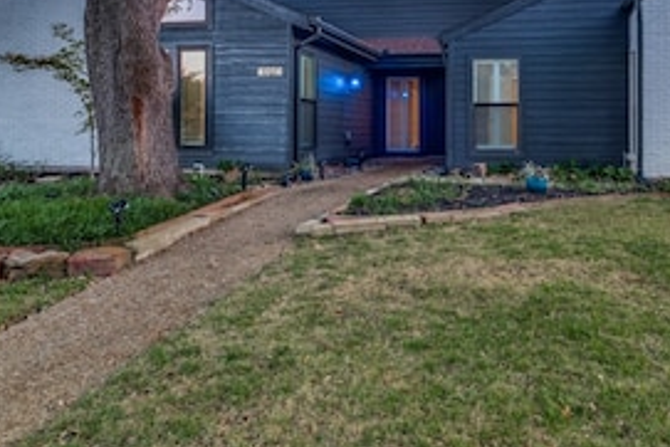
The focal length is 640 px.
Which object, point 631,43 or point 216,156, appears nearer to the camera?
point 631,43

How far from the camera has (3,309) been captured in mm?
4871

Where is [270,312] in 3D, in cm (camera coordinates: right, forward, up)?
(-39, 442, -55)

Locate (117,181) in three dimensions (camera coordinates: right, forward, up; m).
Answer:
(-2.47, 7.79, 0.55)

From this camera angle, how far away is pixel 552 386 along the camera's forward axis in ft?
10.2

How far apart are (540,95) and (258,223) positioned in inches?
242

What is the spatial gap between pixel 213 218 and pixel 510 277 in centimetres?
379

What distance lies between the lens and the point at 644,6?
9.09 m

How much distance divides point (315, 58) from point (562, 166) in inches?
211

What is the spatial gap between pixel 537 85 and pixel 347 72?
16.4 ft

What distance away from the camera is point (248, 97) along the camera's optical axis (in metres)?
11.8

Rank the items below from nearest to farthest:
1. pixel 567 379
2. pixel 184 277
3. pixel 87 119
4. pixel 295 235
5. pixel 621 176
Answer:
pixel 567 379, pixel 184 277, pixel 295 235, pixel 621 176, pixel 87 119

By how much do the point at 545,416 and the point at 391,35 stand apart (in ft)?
46.9

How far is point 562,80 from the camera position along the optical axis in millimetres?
10775

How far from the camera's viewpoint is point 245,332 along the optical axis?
410cm

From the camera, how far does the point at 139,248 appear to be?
20.0ft

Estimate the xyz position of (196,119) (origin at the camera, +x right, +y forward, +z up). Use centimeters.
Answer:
(-253, 1225, 203)

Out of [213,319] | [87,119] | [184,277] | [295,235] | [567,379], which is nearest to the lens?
[567,379]

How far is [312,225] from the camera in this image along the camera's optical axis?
670 centimetres

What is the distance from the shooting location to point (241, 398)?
3.25 meters

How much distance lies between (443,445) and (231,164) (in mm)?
9572

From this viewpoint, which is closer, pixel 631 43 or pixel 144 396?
pixel 144 396
